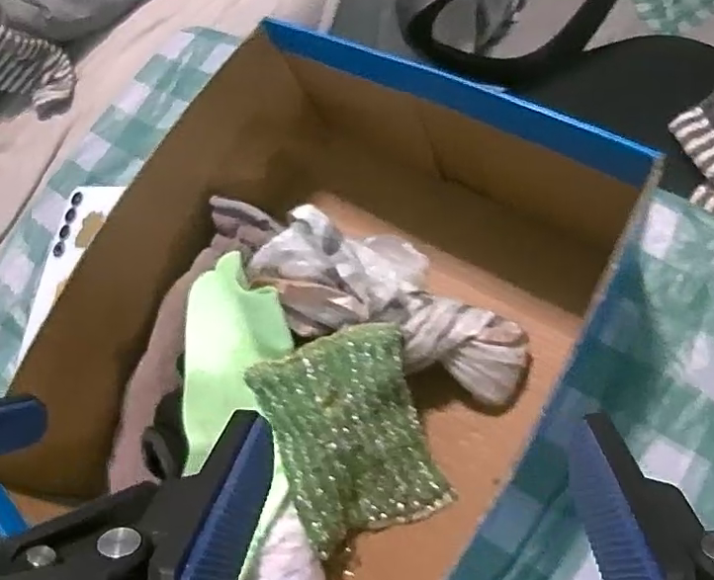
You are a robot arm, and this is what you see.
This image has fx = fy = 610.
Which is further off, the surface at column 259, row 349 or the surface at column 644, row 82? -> surface at column 644, row 82
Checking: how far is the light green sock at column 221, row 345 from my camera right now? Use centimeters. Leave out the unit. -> 29.2
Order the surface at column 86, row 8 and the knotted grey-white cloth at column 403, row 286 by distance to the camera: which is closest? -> knotted grey-white cloth at column 403, row 286
